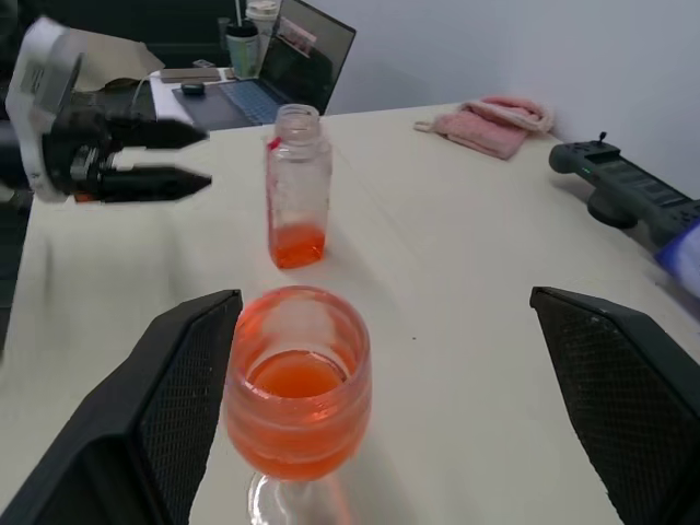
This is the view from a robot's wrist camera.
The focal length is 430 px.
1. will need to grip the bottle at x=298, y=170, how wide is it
0.057m
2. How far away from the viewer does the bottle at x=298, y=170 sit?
0.363m
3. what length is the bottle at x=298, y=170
0.155m
